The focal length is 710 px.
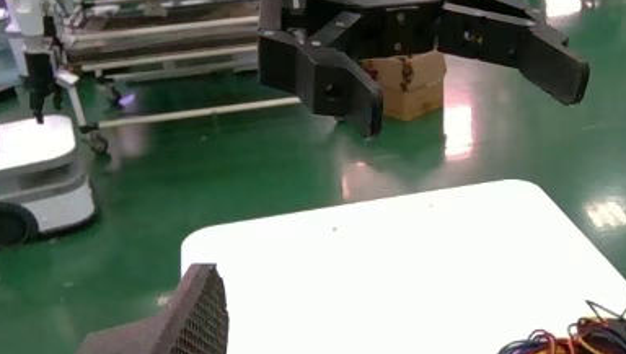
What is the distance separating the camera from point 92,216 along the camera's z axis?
270.9cm

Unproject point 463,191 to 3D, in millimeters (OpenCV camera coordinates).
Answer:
(247, 24, 1143)

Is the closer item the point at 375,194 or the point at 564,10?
the point at 375,194

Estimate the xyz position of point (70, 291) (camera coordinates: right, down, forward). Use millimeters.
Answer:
(-773, 374, 2384)

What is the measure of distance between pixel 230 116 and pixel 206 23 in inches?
17.23

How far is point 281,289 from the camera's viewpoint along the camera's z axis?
3.162 feet

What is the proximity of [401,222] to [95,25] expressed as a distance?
9.107ft

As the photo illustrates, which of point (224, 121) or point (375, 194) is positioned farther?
point (224, 121)

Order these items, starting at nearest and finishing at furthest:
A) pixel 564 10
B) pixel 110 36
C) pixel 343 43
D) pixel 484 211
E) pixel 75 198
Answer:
1. pixel 343 43
2. pixel 484 211
3. pixel 75 198
4. pixel 110 36
5. pixel 564 10

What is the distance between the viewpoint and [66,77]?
8.336ft

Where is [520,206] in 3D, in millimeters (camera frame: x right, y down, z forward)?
(326, 45, 1084)

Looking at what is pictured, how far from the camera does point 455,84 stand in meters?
3.620

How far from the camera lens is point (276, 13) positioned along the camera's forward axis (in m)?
0.422

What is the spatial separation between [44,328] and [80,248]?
17.25 inches

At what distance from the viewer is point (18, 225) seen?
2.570m

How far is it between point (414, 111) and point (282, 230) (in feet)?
7.610

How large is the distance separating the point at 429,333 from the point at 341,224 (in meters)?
0.288

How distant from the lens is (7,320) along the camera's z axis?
2288mm

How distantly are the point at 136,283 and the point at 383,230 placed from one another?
4.967ft

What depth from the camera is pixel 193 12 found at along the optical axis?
3631mm

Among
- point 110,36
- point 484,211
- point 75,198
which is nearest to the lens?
point 484,211

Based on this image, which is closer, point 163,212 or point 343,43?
point 343,43

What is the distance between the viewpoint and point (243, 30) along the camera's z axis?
3.494m
